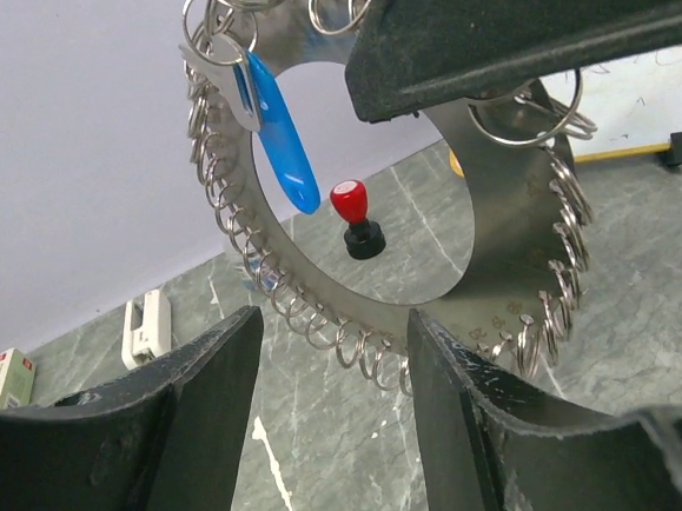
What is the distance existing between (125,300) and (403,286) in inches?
14.88

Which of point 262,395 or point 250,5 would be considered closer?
point 250,5

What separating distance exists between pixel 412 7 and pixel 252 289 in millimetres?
427

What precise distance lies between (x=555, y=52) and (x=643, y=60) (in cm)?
48.7

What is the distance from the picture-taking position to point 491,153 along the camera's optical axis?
109 mm

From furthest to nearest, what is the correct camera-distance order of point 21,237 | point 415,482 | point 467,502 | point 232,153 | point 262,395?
point 21,237, point 262,395, point 415,482, point 232,153, point 467,502

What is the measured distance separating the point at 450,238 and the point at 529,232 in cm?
34.6

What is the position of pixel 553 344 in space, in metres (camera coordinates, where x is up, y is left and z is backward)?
(-0.025, -0.060, -0.128)

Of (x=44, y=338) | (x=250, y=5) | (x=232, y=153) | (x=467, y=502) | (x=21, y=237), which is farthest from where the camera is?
(x=44, y=338)

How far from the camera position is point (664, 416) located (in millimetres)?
33

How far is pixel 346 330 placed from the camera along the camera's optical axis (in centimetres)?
19.1

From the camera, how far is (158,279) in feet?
1.968

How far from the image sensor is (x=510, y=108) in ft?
0.323

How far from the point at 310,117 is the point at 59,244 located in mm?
332

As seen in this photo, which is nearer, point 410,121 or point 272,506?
point 272,506

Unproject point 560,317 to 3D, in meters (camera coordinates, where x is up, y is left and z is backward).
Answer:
(-0.017, -0.059, -0.122)

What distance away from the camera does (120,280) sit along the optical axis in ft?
1.912

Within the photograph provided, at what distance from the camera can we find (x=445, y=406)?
89 mm

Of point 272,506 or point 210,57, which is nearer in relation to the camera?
point 210,57

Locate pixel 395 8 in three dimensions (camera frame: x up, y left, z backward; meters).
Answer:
(0.048, -0.011, -0.090)

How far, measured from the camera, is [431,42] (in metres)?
0.088

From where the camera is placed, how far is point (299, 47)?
12.3 centimetres

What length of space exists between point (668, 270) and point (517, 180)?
1.012 feet
